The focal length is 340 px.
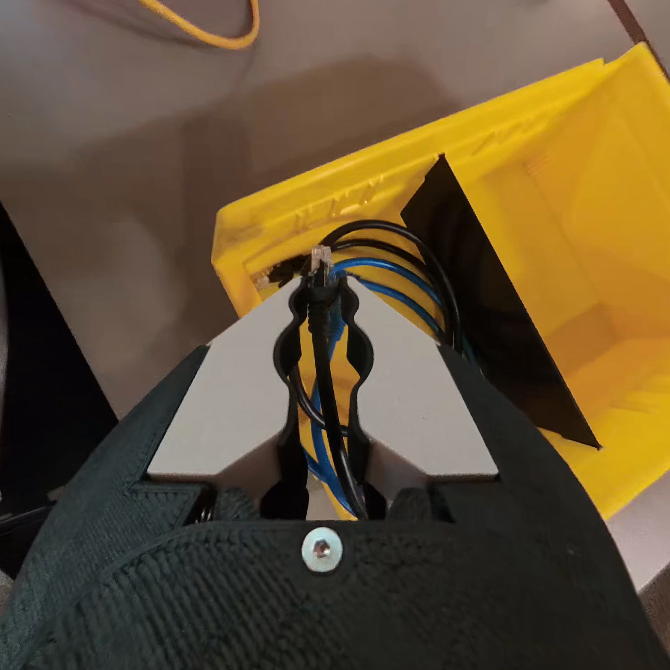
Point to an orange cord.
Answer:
[164,15]

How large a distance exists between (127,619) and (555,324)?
1.095ft

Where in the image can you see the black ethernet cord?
[321, 326]

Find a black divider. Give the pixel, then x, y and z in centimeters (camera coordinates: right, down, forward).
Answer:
(493, 300), at (10.2, -2.5, 22.7)

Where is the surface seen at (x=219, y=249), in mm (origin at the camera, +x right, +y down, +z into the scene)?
(-62, -47, 179)

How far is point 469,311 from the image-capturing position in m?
0.256

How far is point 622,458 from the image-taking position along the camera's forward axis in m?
0.199

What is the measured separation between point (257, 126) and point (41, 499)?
0.397m

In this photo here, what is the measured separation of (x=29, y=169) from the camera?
22.3 centimetres

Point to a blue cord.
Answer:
(388, 266)

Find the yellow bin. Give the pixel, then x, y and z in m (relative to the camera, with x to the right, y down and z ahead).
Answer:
[581, 300], at (0.214, -0.033, 0.305)

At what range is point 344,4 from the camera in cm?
27.9

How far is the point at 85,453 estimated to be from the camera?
0.331m

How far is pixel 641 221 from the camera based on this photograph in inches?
9.89

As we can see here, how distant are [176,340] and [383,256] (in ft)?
0.536

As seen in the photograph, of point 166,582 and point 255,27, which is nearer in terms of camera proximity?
point 166,582

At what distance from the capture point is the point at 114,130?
0.773 ft

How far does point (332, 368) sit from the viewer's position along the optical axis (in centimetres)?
25.5

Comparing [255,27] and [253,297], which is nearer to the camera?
[253,297]

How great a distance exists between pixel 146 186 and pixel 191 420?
0.766ft

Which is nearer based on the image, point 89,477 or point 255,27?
point 89,477

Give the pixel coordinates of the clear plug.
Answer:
(320,257)

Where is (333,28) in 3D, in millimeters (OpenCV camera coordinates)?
(-2, -265, 275)
